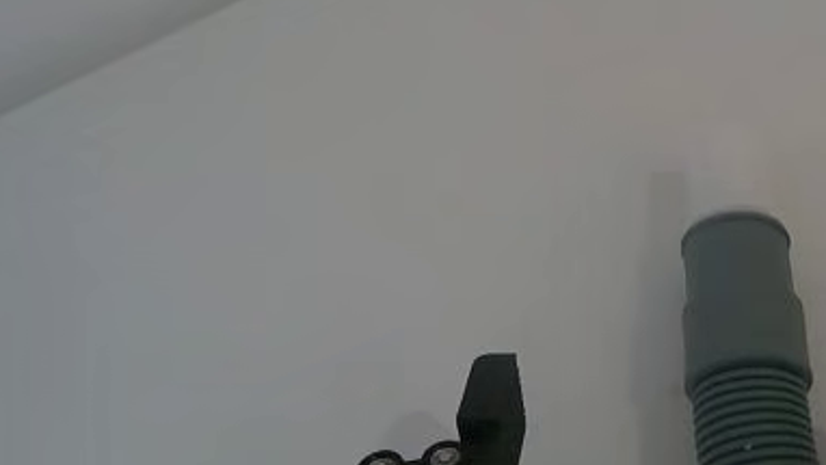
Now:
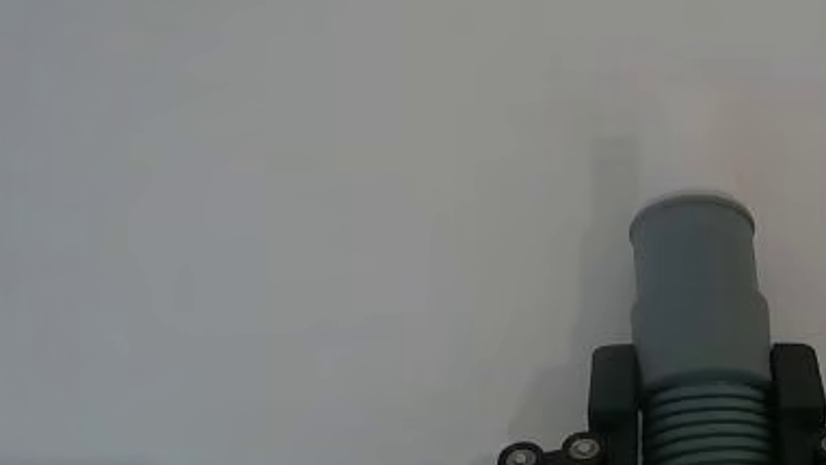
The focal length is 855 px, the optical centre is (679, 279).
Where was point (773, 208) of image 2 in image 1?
[806, 229]
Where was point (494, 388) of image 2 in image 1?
[557, 391]
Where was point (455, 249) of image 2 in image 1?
[520, 273]
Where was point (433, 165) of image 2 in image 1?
[501, 201]
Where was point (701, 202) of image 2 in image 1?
[742, 217]
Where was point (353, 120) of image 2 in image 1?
[430, 165]
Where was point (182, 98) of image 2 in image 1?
[281, 152]
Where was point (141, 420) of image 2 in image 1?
[248, 422]
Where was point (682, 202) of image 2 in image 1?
[723, 218]
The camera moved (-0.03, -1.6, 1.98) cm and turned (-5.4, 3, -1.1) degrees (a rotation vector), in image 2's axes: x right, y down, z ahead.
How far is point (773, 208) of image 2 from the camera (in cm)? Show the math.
Same point in image 1: (806, 229)
Lens distortion: small
Without the rotation = (806, 229) rotated by (5.4, -3, 1.1) degrees = (763, 150)
Disparity in y = 150 - 208 = -58 px
Pixels from centre = 150 - 279 = -129 px
Depth = (focal length × move down - pixels from centre × move ahead) / disparity = (855 × (-1.6) - (-129) × 1.98) / (-58) = (-1368 - (-255.42)) / (-58) = -1112.58 / (-58) = 19.2 cm
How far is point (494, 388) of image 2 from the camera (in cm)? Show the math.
Same point in image 1: (557, 391)
Lens distortion: small
Without the rotation = (557, 391) rotated by (5.4, -3, 1.1) degrees = (511, 308)
Disparity in y = 308 - 388 = -80 px
Pixels from centre = 308 - 279 = 29 px
Depth = (focal length × move down - pixels from centre × move ahead) / disparity = (855 × (-1.6) - 29 × 1.98) / (-80) = (-1368 - 57.42) / (-80) = -1425.42 / (-80) = 17.8 cm
